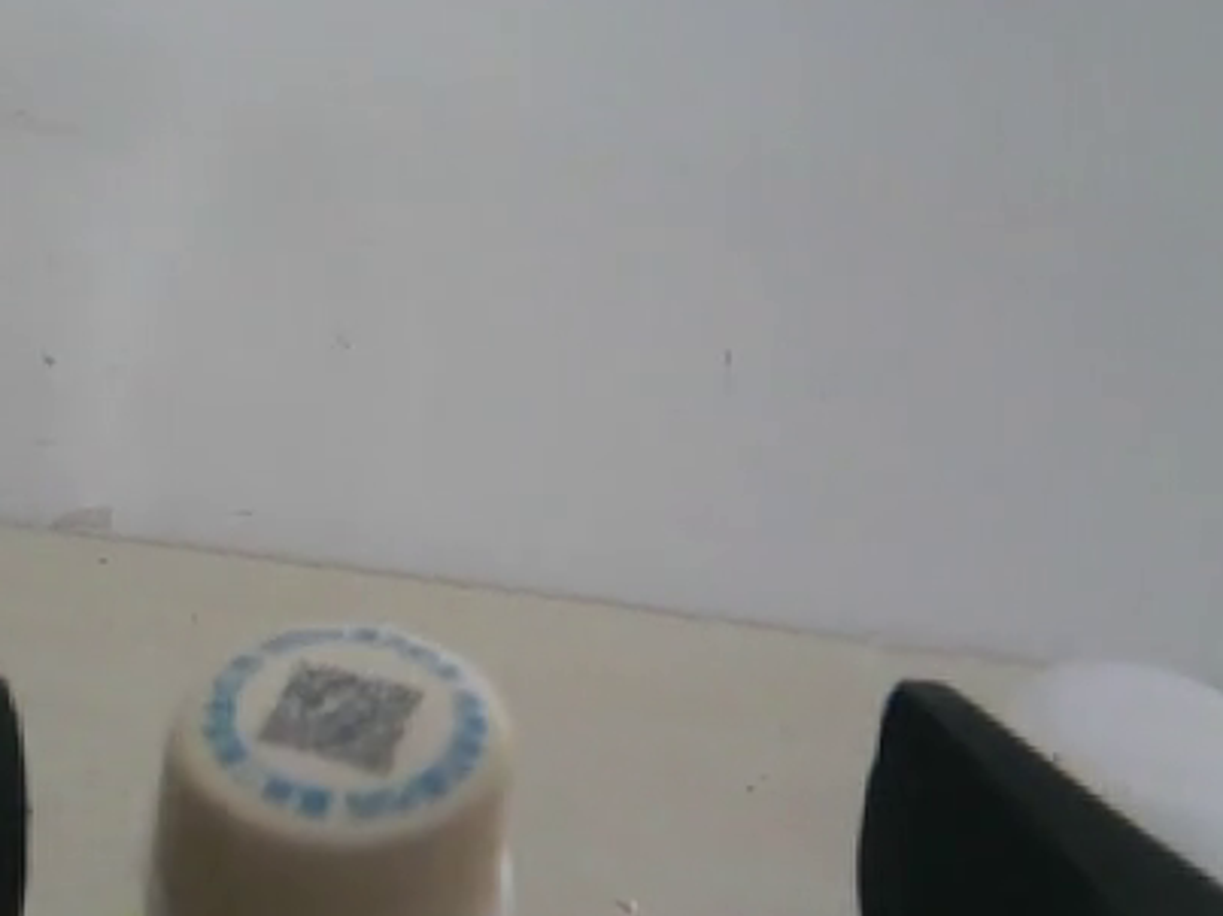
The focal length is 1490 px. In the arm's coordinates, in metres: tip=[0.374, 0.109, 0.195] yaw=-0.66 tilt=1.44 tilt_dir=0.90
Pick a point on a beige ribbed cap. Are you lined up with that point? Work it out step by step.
Beige ribbed cap: at (335, 814)
Going straight down, the gripper lands at: (458, 789)
Error right in the picture: about -0.010 m
Error up in the picture: about -0.004 m
Picture right, in the arm's axes = (cos(yaw), sin(yaw)) = (cos(-0.66), sin(-0.66)) = (0.790, -0.613)
Picture up, in the arm's axes = (-sin(yaw), cos(yaw)) = (0.613, 0.790)
Move = error right * picture right + error up * picture up = -0.010 * (0.790, -0.613) + (-0.004) * (0.613, 0.790) = (-0.010, 0.003) m
Target = tip + move = (0.374, 0.109) + (-0.010, 0.003) = (0.364, 0.112) m
Distance to move = sqrt((-0.010)^2 + 0.003^2) = 0.010 m
Lined up (within 0.02 m)? 0.010 < 0.02, so yes
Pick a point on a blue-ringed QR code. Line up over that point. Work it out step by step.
Blue-ringed QR code: at (335, 714)
Going straight down, the gripper lands at: (458, 789)
Error right in the picture: about -0.011 m
Error up in the picture: about 0.008 m
Picture right, in the arm's axes = (cos(yaw), sin(yaw)) = (cos(-0.66), sin(-0.66)) = (0.790, -0.613)
Picture up, in the arm's axes = (-sin(yaw), cos(yaw)) = (0.613, 0.790)
Move = error right * picture right + error up * picture up = -0.011 * (0.790, -0.613) + 0.008 * (0.613, 0.790) = (-0.004, 0.013) m
Target = tip + move = (0.374, 0.109) + (-0.004, 0.013) = (0.370, 0.122) m
Distance to move = sqrt((-0.004)^2 + 0.013^2) = 0.014 m
Lined up to begin with (within 0.02 m)? 0.014 < 0.02, so yes
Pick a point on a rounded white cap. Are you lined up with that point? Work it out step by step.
Rounded white cap: at (1185, 781)
Going straight down, the gripper lands at: (458, 789)
Error right in the picture: about 0.073 m
Error up in the picture: about 0.021 m
Picture right, in the arm's axes = (cos(yaw), sin(yaw)) = (cos(-0.66), sin(-0.66)) = (0.790, -0.613)
Picture up, in the arm's axes = (-sin(yaw), cos(yaw)) = (0.613, 0.790)
Move = error right * picture right + error up * picture up = 0.073 * (0.790, -0.613) + 0.021 * (0.613, 0.790) = (0.071, -0.028) m
Target = tip + move = (0.374, 0.109) + (0.071, -0.028) = (0.445, 0.081) m
Distance to move = sqrt(0.071^2 + (-0.028)^2) = 0.076 m
Lined up (within 0.02 m)? 0.076 >= 0.02, so no
